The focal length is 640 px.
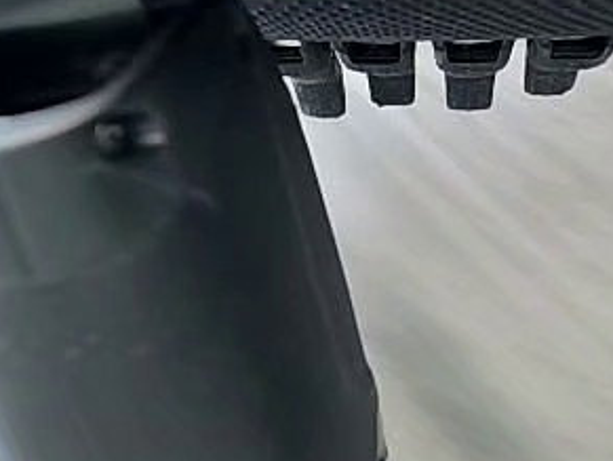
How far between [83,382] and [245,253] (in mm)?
16

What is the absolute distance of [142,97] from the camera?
51mm

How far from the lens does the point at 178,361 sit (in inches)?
2.20

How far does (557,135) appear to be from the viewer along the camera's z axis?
640 mm

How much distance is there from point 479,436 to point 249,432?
0.696 meters

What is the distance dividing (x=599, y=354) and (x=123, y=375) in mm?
635

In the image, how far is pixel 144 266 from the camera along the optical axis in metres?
0.053

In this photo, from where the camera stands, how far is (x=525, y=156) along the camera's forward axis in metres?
0.666

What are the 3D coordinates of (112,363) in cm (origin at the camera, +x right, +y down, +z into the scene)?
(-1.5, 1.1, 5.4)

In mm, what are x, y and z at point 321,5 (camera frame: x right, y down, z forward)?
(2, -28, 80)

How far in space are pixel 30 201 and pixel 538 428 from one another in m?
0.683

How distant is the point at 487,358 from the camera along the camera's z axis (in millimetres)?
689

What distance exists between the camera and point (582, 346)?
61.1cm

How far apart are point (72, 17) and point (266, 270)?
0.026 metres

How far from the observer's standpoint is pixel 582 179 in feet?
2.029

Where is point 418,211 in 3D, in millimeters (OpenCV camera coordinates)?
(137, -23, 765)

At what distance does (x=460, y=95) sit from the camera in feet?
0.458

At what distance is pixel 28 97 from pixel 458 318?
0.699 meters
